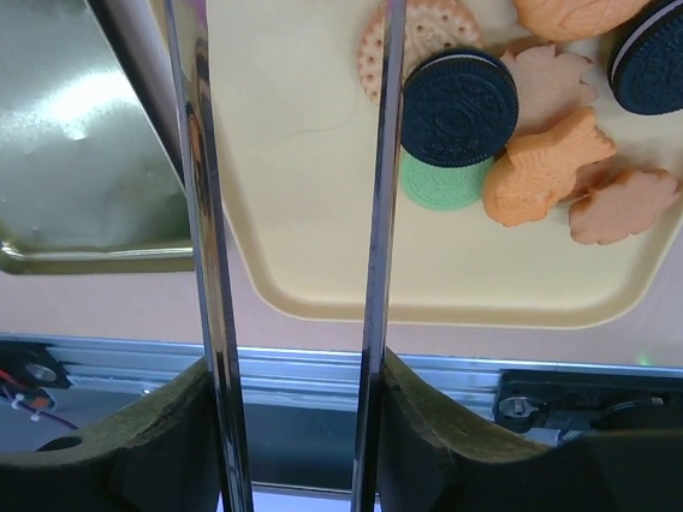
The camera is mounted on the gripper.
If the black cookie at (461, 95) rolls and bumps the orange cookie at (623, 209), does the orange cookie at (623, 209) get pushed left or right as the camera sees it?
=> Right.
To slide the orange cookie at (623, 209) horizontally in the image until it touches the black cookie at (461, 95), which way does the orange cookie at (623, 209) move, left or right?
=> Left.
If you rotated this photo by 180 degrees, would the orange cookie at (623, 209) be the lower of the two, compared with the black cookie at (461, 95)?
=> No.
